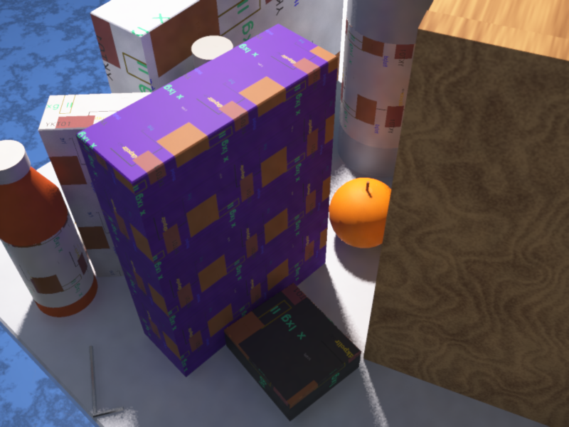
Q: Range to the box located at 219,188?
A: About 38.4 cm.
Q: Check whether the spot at pixel 35,198 lies at a greater depth than the spot at pixel 350,103. True or false?
A: false
Q: How far off is the bottle located at 42,237 from whoever took this picture?
A: Somewhere near 45.5 cm.
Q: How far is the spot at pixel 474,245 from where the picture was taken?
A: That's 35.8 cm.
Q: At what distance from the camera does the hex key located at 94,389 appear?
A: Roughly 48.1 cm.
